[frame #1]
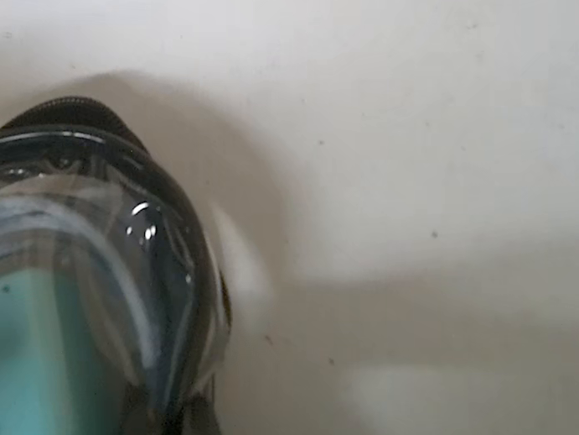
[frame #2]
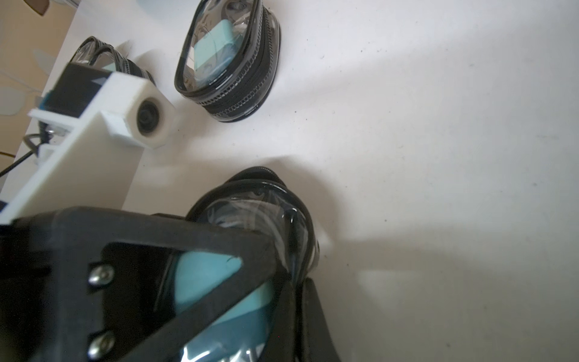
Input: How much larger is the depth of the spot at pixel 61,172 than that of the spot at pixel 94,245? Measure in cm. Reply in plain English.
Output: About 2 cm further away.
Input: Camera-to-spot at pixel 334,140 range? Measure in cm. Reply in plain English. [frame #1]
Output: It's 12 cm away.
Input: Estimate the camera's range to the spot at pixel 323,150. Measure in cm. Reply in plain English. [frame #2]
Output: 13 cm, roughly.
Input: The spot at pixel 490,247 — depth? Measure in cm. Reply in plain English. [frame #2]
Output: It's about 9 cm away.
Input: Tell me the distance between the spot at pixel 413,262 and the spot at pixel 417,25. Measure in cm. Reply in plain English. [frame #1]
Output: It's about 4 cm.
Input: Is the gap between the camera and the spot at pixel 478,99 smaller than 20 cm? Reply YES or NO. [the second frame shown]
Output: YES
